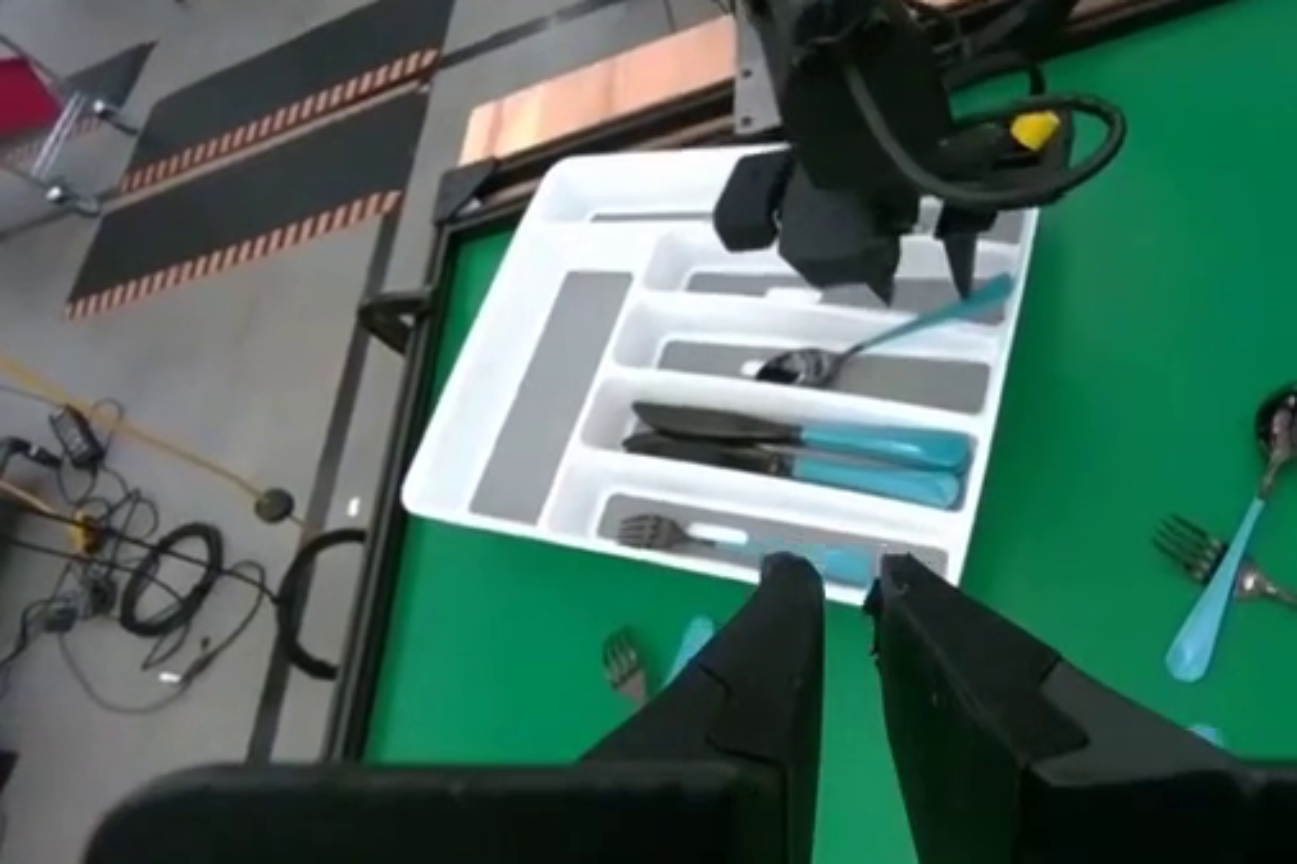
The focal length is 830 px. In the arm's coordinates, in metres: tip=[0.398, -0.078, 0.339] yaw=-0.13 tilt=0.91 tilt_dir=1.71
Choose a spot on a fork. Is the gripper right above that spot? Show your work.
Fork: at (677, 537)
Where the gripper would land: (1037, 838)
Error right in the image: about -0.184 m
Error up in the image: about 0.174 m
Image right, in the arm's axes = (cos(yaw), sin(yaw)) = (cos(-0.13), sin(-0.13)) = (0.992, -0.130)
Image up, in the arm's axes = (-sin(yaw), cos(yaw)) = (0.130, 0.992)
Move = error right * image right + error up * image up = -0.184 * (0.992, -0.130) + 0.174 * (0.130, 0.992) = (-0.160, 0.197) m
Target = tip + move = (0.398, -0.078) + (-0.160, 0.197) = (0.238, 0.119) m
Length of the move = sqrt((-0.160)^2 + 0.197^2) = 0.254 m
Lined up (within 0.02 m)? 0.254 >= 0.02, so no
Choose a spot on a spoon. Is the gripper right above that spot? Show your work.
Spoon: at (1252, 503)
Where the gripper would land: (1037, 838)
Error right in the image: about 0.126 m
Error up in the image: about 0.146 m
Image right, in the arm's axes = (cos(yaw), sin(yaw)) = (cos(-0.13), sin(-0.13)) = (0.992, -0.130)
Image up, in the arm's axes = (-sin(yaw), cos(yaw)) = (0.130, 0.992)
Move = error right * image right + error up * image up = 0.126 * (0.992, -0.130) + 0.146 * (0.130, 0.992) = (0.144, 0.128) m
Target = tip + move = (0.398, -0.078) + (0.144, 0.128) = (0.542, 0.050) m
Length of the move = sqrt(0.144^2 + 0.128^2) = 0.193 m
Lined up (within 0.02 m)? 0.193 >= 0.02, so no
